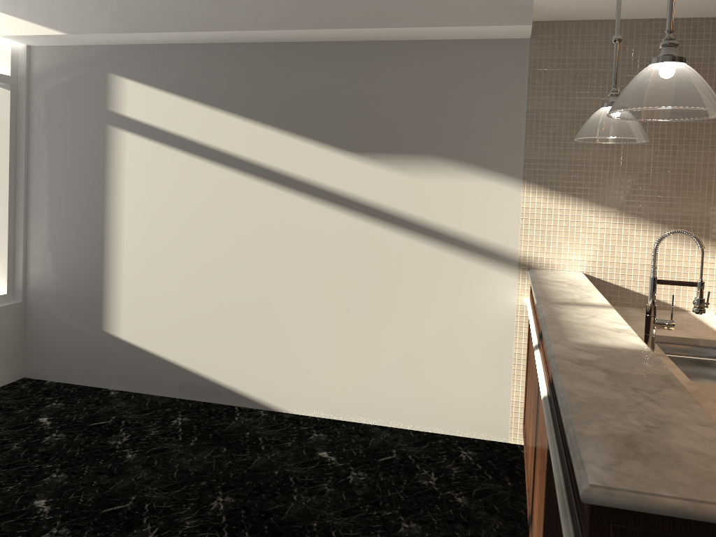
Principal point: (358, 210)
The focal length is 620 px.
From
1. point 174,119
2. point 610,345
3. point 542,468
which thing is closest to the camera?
point 610,345

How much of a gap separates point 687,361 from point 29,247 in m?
4.37

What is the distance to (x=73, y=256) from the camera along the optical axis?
4.54m

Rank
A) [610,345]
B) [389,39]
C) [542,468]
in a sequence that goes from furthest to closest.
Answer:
[389,39], [542,468], [610,345]

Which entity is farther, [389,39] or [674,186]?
[389,39]

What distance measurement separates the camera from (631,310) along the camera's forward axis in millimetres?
3526

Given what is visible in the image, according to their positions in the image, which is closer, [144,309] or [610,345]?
[610,345]

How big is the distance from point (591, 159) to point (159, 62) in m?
2.95

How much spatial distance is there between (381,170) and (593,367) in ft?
7.97

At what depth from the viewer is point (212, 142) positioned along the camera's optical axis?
13.9 feet

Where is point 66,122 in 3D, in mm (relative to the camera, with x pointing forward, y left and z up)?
(4516, 2131, 645)

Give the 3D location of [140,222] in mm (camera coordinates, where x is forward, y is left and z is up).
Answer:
(4399, 1547, -84)

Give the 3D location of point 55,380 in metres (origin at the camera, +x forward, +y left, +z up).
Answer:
(4.61, 2.26, -1.27)

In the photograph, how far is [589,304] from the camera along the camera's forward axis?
2647mm

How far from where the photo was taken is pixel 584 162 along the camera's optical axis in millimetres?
3675

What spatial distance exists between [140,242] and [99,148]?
2.47ft

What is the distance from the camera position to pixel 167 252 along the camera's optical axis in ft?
14.3

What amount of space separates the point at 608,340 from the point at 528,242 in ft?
5.86

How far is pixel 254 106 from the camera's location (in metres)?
4.16

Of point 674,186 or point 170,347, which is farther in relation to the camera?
point 170,347

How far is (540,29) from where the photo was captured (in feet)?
12.2

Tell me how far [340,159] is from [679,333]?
7.14 ft

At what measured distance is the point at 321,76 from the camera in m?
4.04
